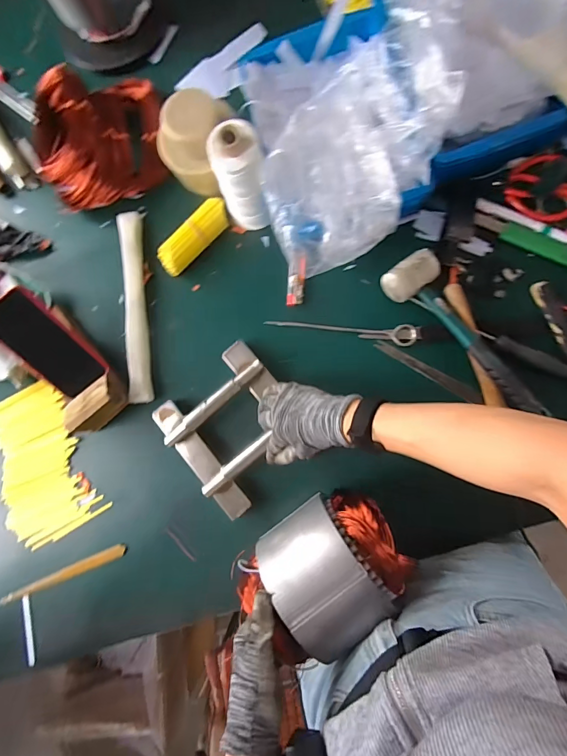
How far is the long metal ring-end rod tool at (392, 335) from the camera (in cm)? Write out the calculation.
Opposite edges: (265, 324), (420, 329)
Physical size parallel to the image plane ≈ 23.3 cm
Size in the image = √((420 - 265)² + (329 - 324)²) = 155 px
Focal length ≈ 380 px
Depth = focal length × physical size / size in the image = 380 × 23.3 / 155 = 57.1 cm
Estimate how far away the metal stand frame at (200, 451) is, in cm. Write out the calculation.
Opposite edges: (161, 404), (249, 509)
Physical size parallel to the image plane ≈ 19.9 cm
Size in the image = √((249 - 161)² + (509 - 404)²) = 137 px
Depth = focal length × physical size / size in the image = 380 × 19.9 / 137 = 55.2 cm
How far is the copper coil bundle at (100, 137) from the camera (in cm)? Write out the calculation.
Opposite edges: (72, 69), (72, 210)
Physical size parallel to the image plane ≈ 22.5 cm
Size in the image = 210 - 69 = 141 px
Depth = focal length × physical size / size in the image = 380 × 22.5 / 141 = 60.6 cm
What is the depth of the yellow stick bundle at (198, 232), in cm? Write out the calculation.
Opposite edges: (225, 204), (162, 268)
Physical size parallel to the image plane ≈ 13.8 cm
Size in the image = √((225 - 162)² + (268 - 204)²) = 90 px
Depth = focal length × physical size / size in the image = 380 × 13.8 / 90 = 58.3 cm
